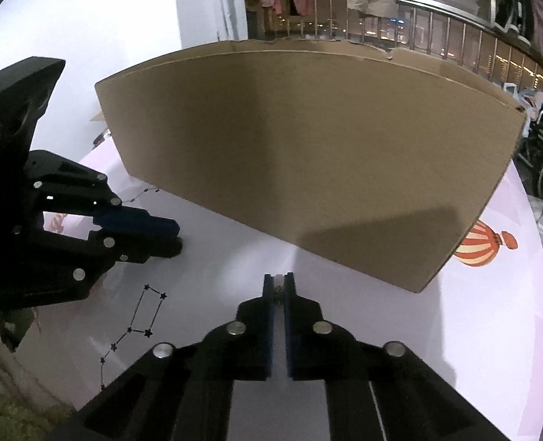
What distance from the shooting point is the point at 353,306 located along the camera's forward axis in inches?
4.70

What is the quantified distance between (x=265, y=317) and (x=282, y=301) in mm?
40

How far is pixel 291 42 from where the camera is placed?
0.242 meters

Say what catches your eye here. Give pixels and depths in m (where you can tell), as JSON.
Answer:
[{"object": "cardboard box", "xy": [310, 156], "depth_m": 0.096}, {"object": "pink tabletop", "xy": [471, 336]}, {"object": "printed balloon", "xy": [479, 244], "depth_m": 0.137}]

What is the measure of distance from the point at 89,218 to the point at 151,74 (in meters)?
0.167

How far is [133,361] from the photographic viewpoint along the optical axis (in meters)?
0.101

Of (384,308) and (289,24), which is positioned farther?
(289,24)

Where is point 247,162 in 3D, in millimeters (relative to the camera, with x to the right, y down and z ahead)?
(-12, -30, 119)

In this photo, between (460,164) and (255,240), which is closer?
(460,164)

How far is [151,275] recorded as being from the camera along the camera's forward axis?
14.2 centimetres

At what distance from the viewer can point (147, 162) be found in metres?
0.185

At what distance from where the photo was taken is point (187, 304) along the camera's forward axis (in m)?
0.127

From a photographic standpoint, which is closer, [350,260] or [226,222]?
[350,260]

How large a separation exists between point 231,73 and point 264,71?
17 millimetres

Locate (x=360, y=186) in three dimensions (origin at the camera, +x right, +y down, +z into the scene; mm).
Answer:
(37, -14, 93)

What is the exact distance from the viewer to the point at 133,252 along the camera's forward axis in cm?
12.3

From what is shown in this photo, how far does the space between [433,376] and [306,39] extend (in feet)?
1.078

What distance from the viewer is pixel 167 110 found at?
0.399ft
